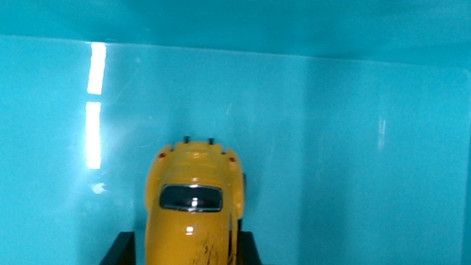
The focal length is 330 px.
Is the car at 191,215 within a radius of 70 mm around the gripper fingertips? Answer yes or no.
Yes

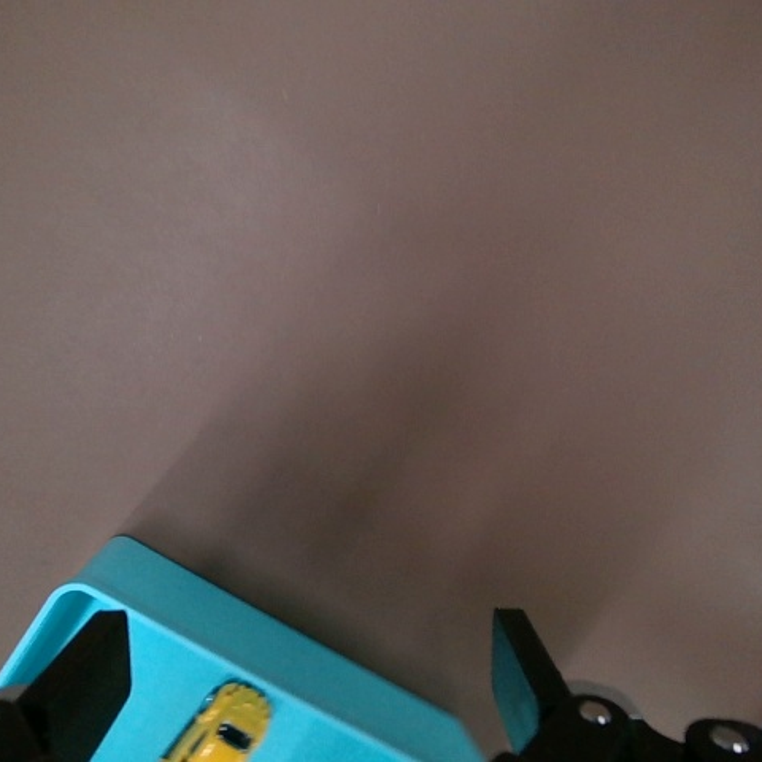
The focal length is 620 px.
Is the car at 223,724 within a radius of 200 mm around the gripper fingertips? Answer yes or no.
No

